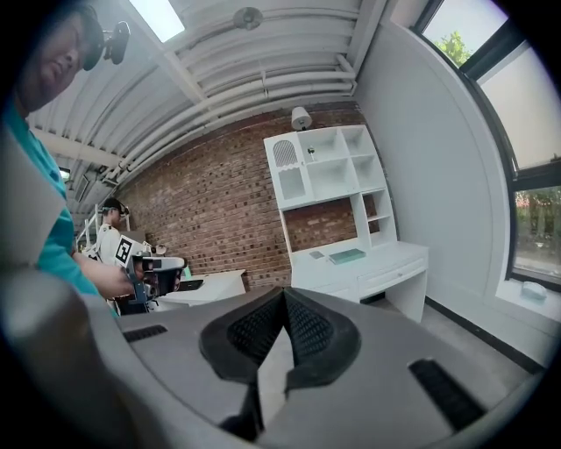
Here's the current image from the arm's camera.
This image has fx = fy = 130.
Point to a desk.
369,268
Could you estimate how far the point at 308,158 is from the camera? [m]
The camera sees the point at 308,158 at a depth of 1.27 m.
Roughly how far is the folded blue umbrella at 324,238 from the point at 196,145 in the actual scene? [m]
I don't see any folded blue umbrella in this image.
